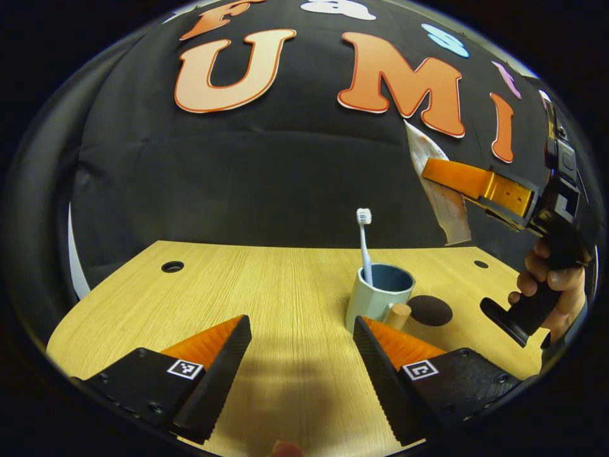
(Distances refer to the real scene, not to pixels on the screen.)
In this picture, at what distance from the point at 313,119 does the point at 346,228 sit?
329 millimetres

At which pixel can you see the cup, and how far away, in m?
(378, 301), 0.223 m

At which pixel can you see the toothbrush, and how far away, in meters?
[364, 244], 0.276 meters

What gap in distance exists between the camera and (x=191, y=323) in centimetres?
25.2

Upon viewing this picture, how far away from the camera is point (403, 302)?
0.727 ft

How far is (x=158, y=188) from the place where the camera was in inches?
17.93

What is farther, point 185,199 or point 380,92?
point 185,199

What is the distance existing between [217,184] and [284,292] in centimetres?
34.2

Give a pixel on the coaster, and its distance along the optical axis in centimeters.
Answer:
(431,310), 29.7 centimeters

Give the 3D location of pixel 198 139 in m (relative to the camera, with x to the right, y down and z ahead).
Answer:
(-0.266, -0.259, 0.413)

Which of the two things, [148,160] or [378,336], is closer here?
[378,336]

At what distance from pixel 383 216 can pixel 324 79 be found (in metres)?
0.436

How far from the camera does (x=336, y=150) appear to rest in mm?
438

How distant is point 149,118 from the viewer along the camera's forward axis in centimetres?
36.4

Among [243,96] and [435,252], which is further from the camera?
[435,252]

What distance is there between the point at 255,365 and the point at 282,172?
0.442 meters

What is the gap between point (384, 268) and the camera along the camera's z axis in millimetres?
283

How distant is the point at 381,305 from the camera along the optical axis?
0.222 meters

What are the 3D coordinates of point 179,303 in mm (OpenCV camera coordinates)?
(-228, 156, 291)

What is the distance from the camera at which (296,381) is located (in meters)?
0.178
